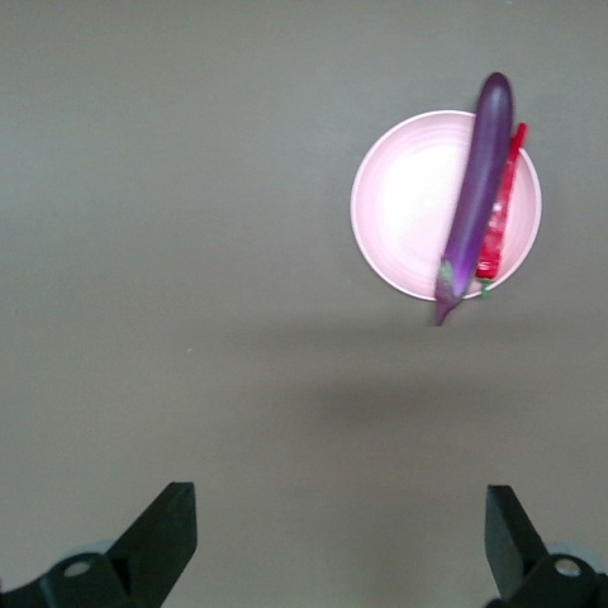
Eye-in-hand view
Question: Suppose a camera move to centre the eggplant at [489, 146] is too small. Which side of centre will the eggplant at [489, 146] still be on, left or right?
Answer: right

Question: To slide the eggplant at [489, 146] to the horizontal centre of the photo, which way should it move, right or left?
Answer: left

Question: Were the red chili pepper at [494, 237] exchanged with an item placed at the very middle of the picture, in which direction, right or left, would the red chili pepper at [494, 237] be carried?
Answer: left

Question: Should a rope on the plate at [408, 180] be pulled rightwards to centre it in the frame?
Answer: no

